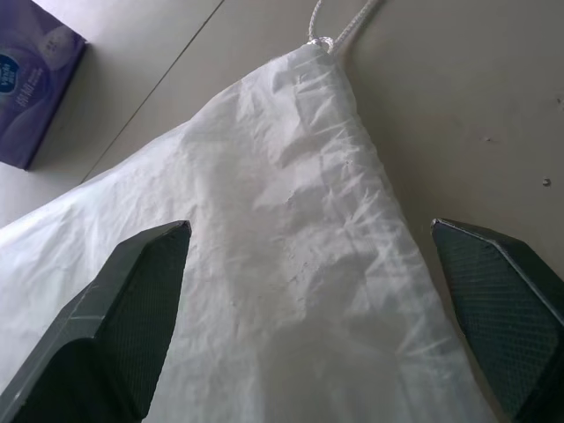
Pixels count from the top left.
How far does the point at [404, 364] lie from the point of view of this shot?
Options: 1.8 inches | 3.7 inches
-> 3.7 inches
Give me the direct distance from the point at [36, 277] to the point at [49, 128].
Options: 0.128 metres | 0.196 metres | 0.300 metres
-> 0.196 metres
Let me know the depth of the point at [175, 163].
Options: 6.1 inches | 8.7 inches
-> 6.1 inches
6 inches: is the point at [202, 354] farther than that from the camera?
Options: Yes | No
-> No
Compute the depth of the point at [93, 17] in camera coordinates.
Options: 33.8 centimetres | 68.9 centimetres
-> 33.8 centimetres
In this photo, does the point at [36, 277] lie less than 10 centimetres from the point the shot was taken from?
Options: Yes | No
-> No
